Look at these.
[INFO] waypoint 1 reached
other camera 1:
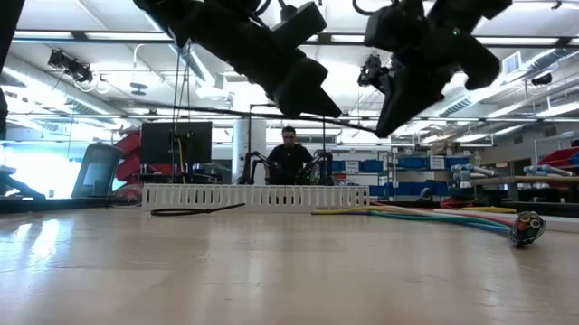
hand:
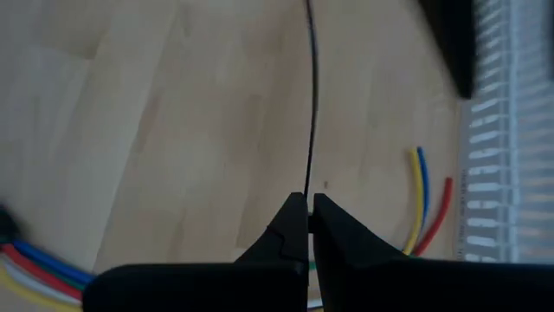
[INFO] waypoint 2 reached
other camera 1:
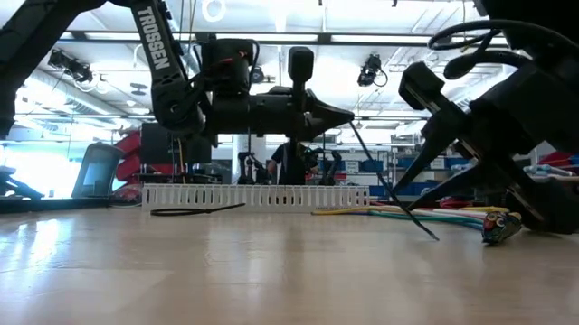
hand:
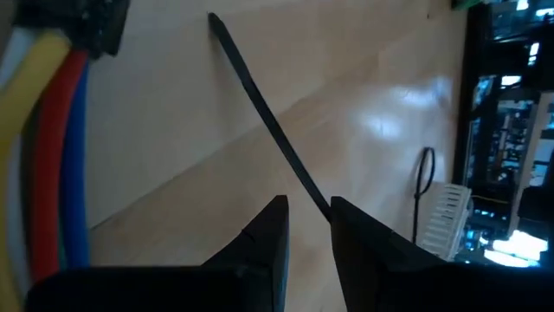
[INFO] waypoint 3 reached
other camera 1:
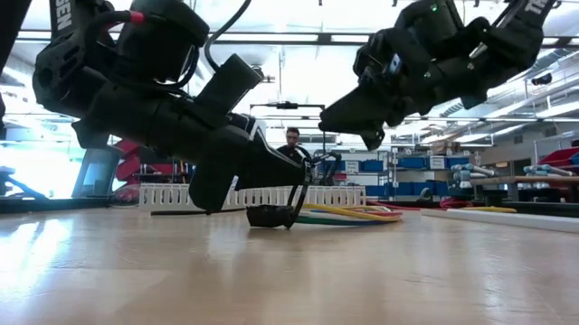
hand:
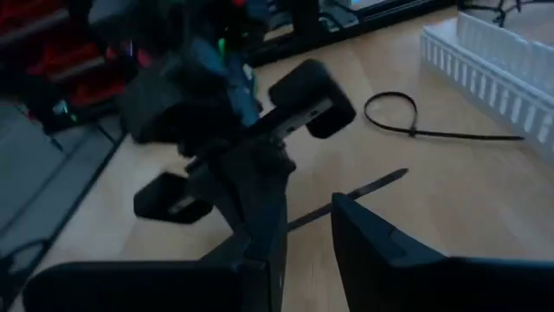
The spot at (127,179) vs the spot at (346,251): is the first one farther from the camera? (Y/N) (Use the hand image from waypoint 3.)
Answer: Y
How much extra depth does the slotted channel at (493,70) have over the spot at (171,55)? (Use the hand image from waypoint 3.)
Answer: 7.8 cm
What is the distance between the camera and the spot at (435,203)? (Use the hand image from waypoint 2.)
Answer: 42.2 cm
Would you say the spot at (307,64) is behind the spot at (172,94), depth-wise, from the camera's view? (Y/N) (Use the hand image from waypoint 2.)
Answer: Y
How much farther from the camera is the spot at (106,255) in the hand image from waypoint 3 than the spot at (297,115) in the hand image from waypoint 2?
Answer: 15.3 cm
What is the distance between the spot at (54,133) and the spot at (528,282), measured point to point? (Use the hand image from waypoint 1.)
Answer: 24.2 cm
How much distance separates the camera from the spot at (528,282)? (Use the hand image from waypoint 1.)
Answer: 3.5 cm
